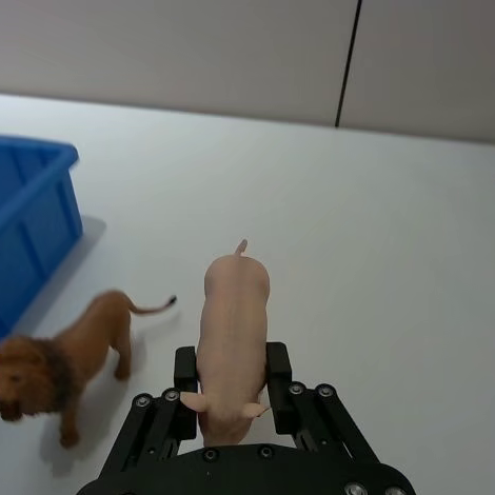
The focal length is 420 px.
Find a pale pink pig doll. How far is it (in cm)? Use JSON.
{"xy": [234, 315], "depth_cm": 16.6}
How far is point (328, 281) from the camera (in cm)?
29.1
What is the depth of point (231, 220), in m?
0.34
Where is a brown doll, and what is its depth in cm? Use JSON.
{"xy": [57, 370], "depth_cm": 17.1}
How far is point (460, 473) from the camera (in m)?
0.20
